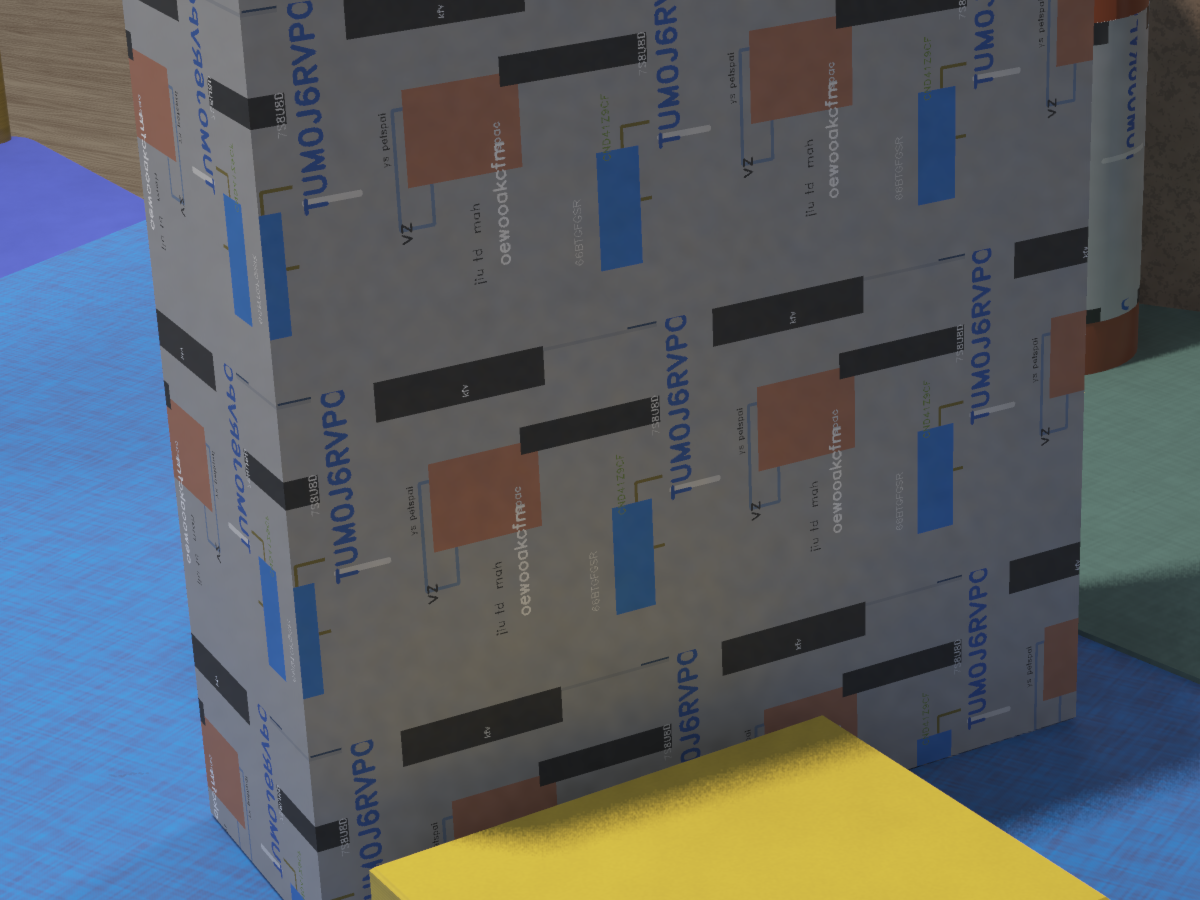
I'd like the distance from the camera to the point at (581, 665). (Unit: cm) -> 50.9 cm
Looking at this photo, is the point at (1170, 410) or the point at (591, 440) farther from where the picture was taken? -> the point at (1170, 410)
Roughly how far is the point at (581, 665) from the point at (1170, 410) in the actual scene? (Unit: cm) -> 27.6 cm
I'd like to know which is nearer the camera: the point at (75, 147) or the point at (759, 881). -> the point at (759, 881)
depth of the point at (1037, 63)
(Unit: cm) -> 51.5 cm
